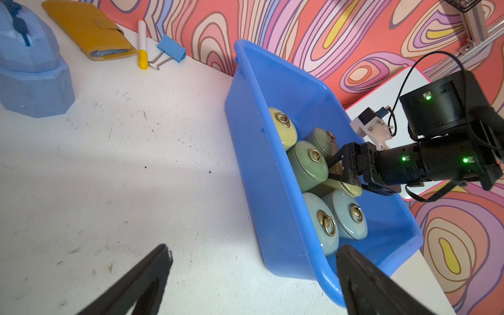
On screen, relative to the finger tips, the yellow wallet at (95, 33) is higher.
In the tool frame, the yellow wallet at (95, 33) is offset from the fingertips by 256 millimeters to the left, 124 millimeters up and 276 millimeters forward.
